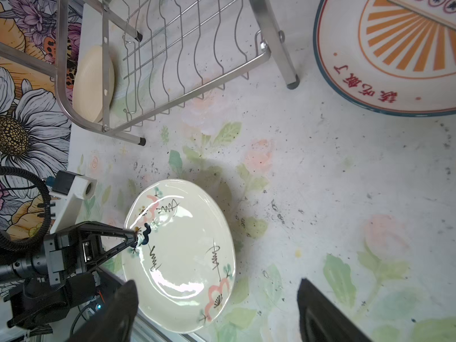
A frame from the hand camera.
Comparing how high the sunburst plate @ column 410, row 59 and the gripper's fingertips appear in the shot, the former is higher.
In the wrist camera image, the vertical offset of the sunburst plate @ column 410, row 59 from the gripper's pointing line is 103 mm up.
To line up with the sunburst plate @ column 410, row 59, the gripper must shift right.
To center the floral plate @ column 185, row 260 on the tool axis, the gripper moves 50 mm to the left and 172 mm down.
